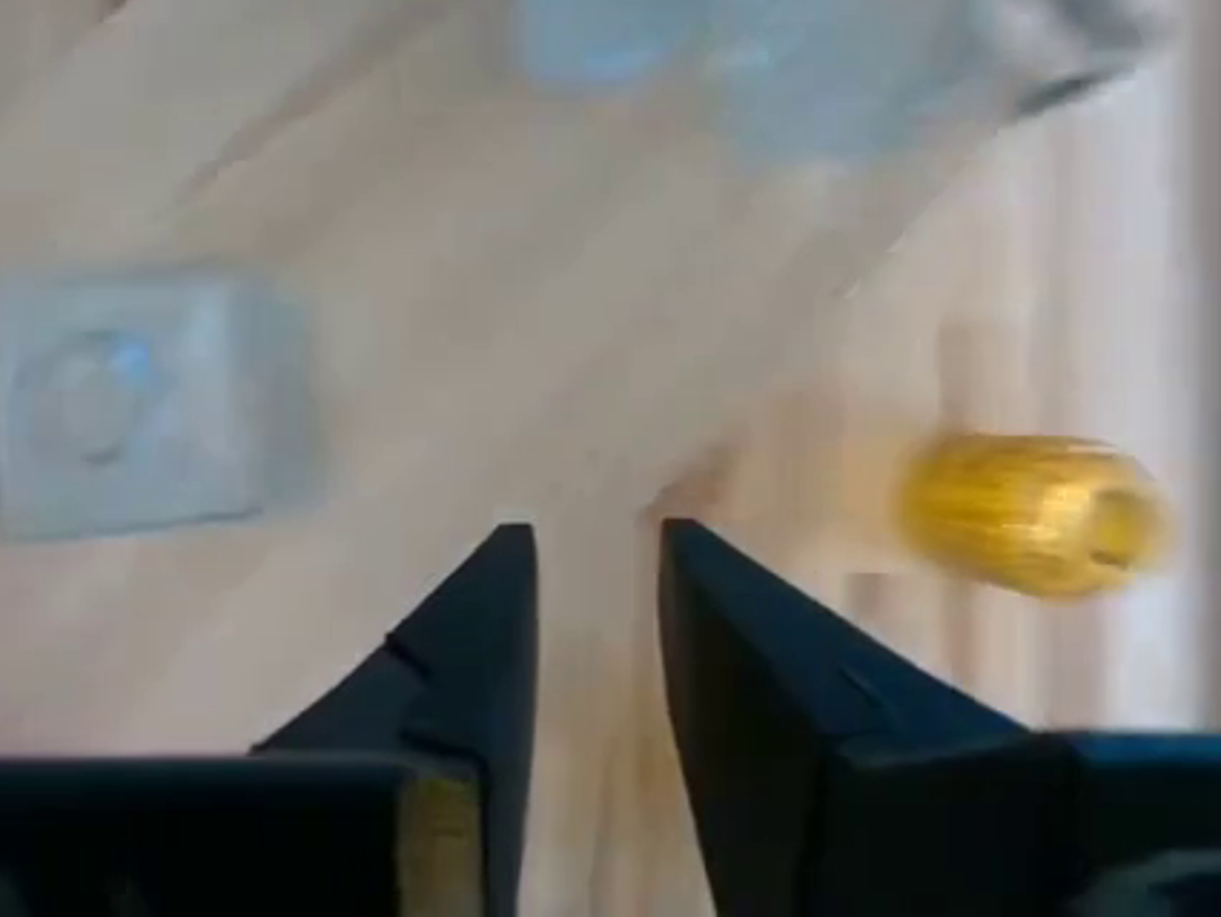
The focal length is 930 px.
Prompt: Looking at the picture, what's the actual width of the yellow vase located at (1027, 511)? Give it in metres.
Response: 0.057 metres

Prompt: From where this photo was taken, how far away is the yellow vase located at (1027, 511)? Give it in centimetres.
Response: 32.3 centimetres

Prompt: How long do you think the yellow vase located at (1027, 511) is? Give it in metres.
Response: 0.105 metres

